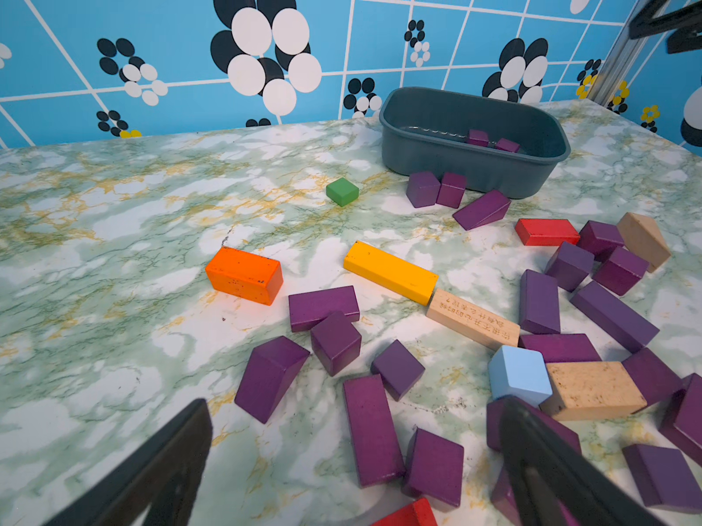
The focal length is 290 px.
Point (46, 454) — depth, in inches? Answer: Roughly 7.7 inches.
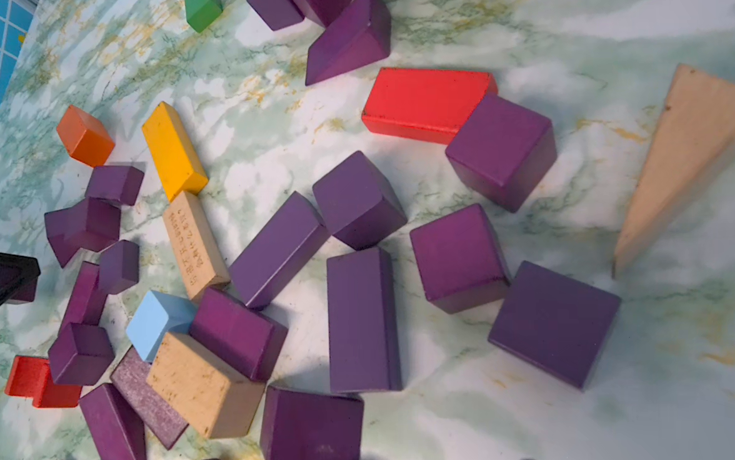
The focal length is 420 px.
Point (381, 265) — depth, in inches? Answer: Roughly 7.7 inches.
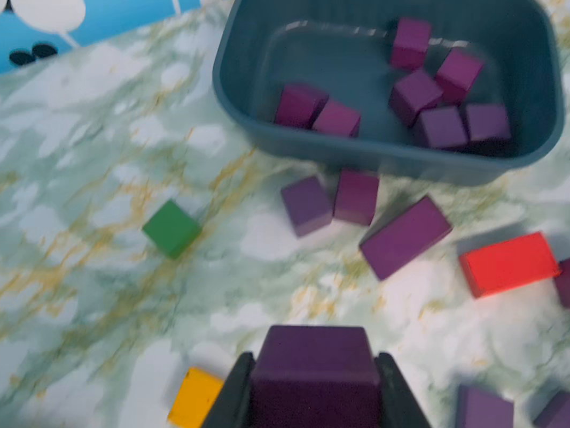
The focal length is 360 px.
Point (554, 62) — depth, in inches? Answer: Roughly 9.2 inches.
